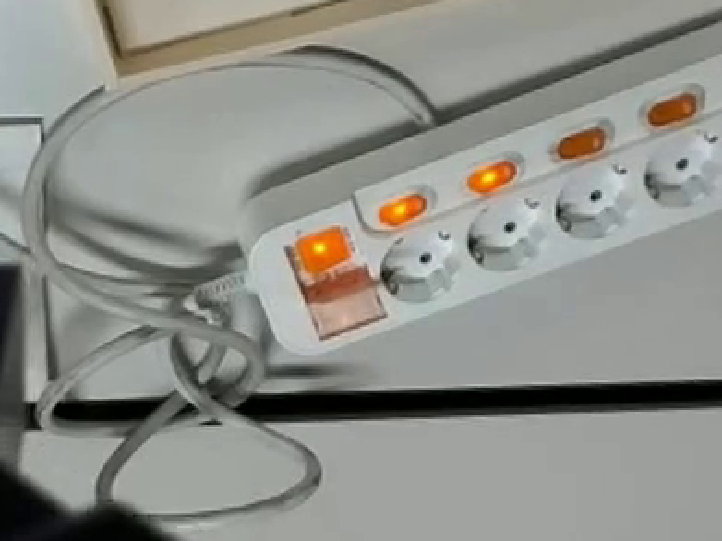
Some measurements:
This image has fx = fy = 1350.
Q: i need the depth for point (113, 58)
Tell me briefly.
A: Depth: 0.586 metres.
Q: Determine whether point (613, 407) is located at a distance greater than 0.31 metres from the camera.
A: Yep.
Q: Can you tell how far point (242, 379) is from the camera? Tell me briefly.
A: 0.700 metres or so.
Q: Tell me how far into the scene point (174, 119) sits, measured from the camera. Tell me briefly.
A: Roughly 0.625 metres.
